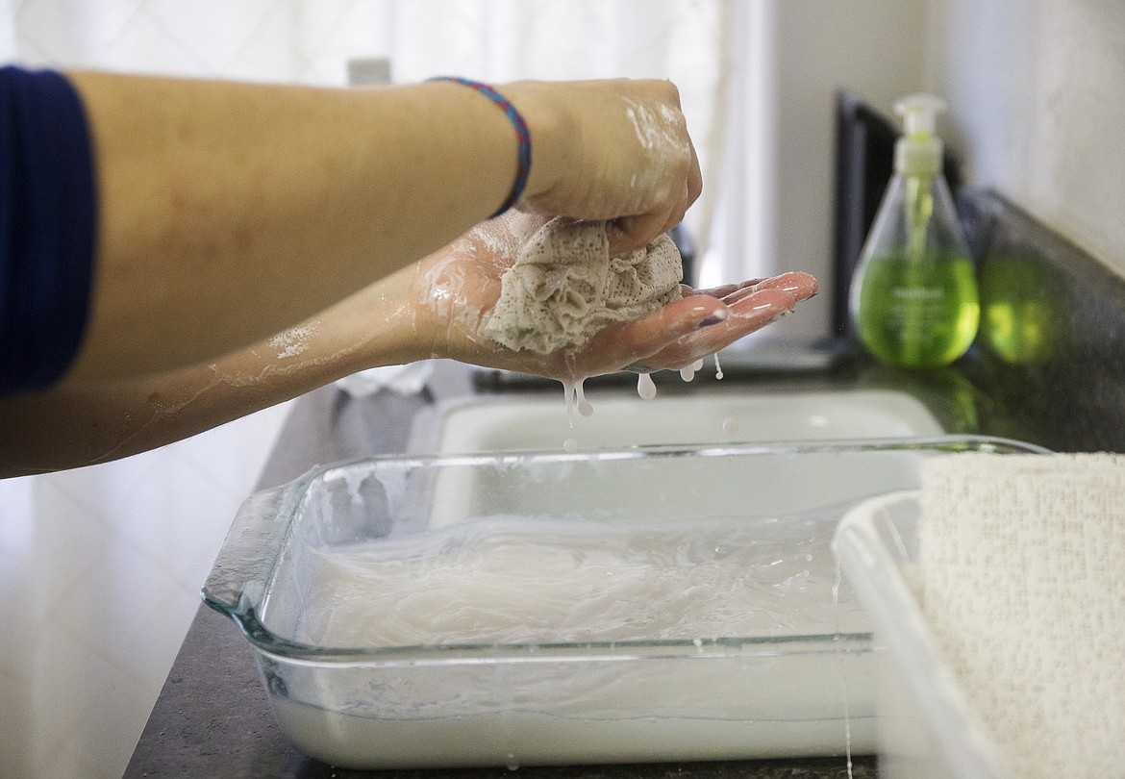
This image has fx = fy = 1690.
How wide is the pump nozzle from the gripper's point of view in centimetres?
=> 2.8
What is the longest dimension of the green liquid soap at <917, 257> in centimetres?
=> 19.1
The pump nozzle, length end to end in centimetres?
=> 5.6
What does the glass dish rim measure lengthwise in centimetres?
=> 36.0
Quick check: the green liquid soap at <917, 257> wider than 15 centimeters?
=> nope
Tell me how far into the scene the pump nozzle sits, measured from the camera. (in centimetres)
=> 117.3
